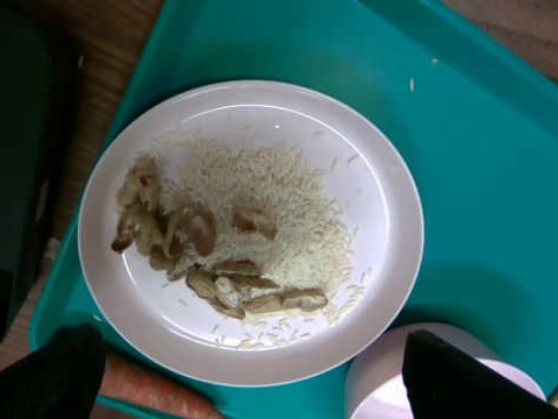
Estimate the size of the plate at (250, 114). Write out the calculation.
Real span ≈ 18.3 cm
Edges: (78, 233), (422, 233)
Span in pixels = 422 − 78 = 344 px
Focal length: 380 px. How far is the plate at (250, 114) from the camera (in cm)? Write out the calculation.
Distance = focal length × real span ÷ span in pixels = 380 × 18.3 ÷ 344 = 20.2 cm
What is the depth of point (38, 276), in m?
0.235
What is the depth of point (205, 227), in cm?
19.9
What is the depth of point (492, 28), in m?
0.186
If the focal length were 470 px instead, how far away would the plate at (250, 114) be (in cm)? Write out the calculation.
Distance = focal length × real span ÷ span in pixels = 470 × 18.3 ÷ 344 = 25.0 cm
